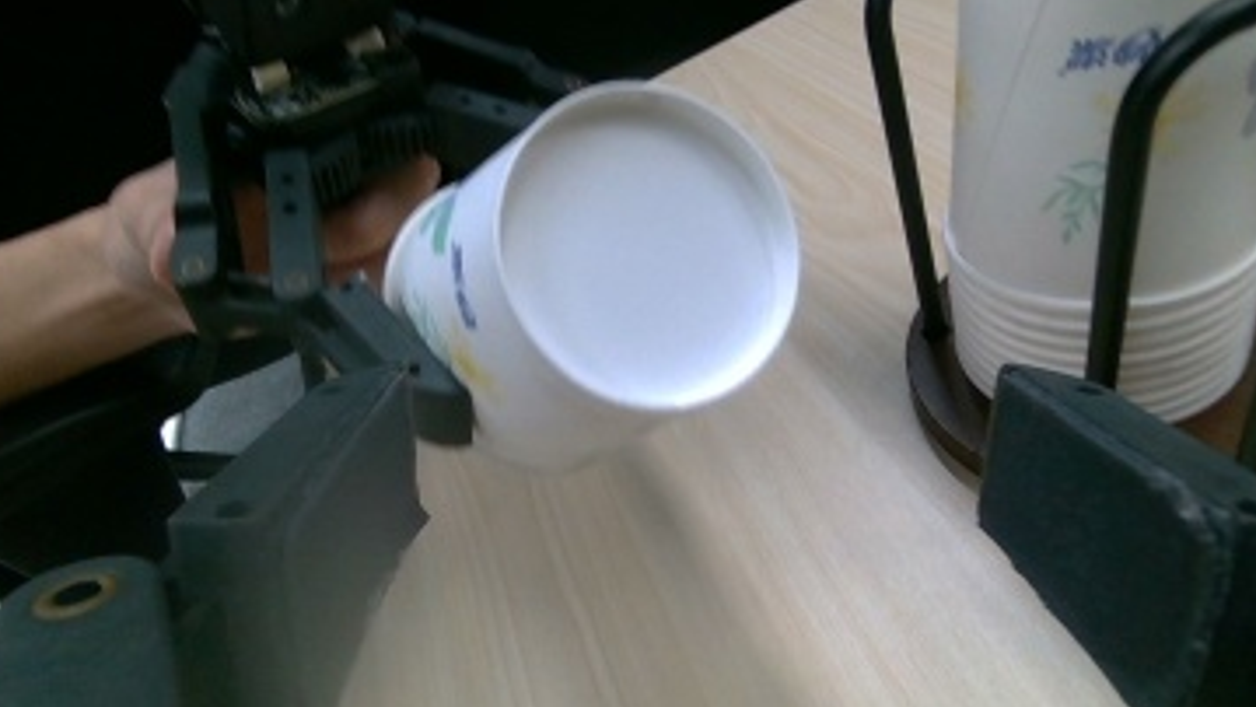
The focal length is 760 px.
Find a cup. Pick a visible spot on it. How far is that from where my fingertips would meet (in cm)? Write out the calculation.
Where the fingertips would meet: pixel (691, 400), depth ≈ 11.2 cm
Cup: pixel (589, 278), depth ≈ 12.5 cm
Ahead = object depth - fingertip depth = 12.5 - 11.2 = 1.3 cm
Right of the fingertips ≈ -1.6 cm
Down from the fingertips ≈ -1.9 cm
Straight-line distance = √(ahead² + right² + down²) = √(1.3² + (-1.6)² + (-1.9)²) = 2.8 cm
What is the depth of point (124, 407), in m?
0.348
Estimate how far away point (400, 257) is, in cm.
16.7
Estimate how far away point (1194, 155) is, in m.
0.148
